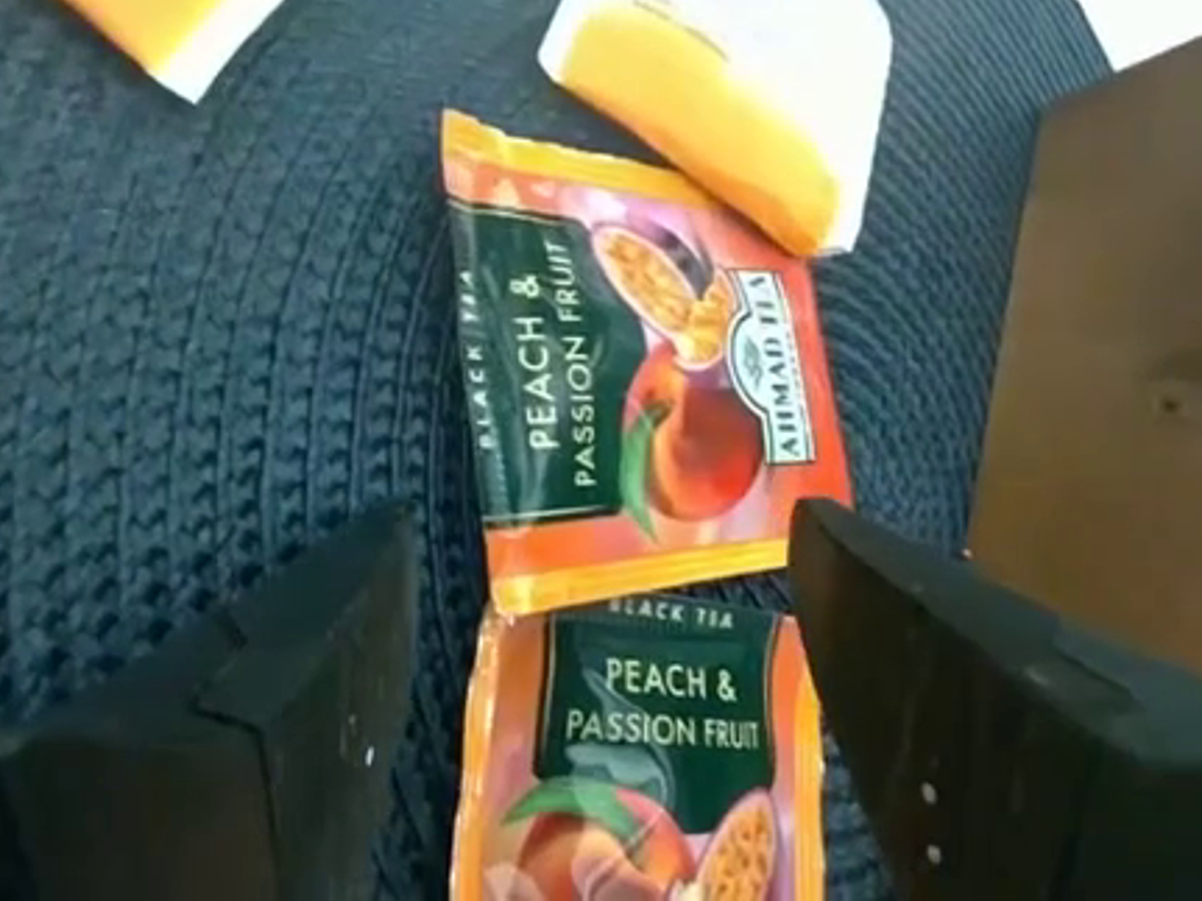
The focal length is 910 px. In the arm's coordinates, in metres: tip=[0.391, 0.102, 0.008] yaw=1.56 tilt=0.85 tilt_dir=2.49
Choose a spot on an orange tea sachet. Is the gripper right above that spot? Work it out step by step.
Orange tea sachet: at (645, 358)
Spot straight below the gripper: (557, 552)
Gap right in the image ≈ 0.016 m
Gap up in the image ≈ 0.028 m
Image right, in the arm's axes = (cos(yaw), sin(yaw)) = (cos(1.56), sin(1.56)) = (0.011, 1.000)
Image up, in the arm's axes = (-sin(yaw), cos(yaw)) = (-1.000, 0.011)
Move = gap right × image right + gap up × image up = 0.016 × (0.011, 1.000) + 0.028 × (-1.000, 0.011) = (-0.028, 0.016) m
Target = tip + move = (0.391, 0.102) + (-0.028, 0.016) = (0.363, 0.118) m
Distance to move = √((-0.028)² + 0.016²) = 0.032 m
Lined up (within 0.02 m)? 0.032 ≥ 0.02, so no
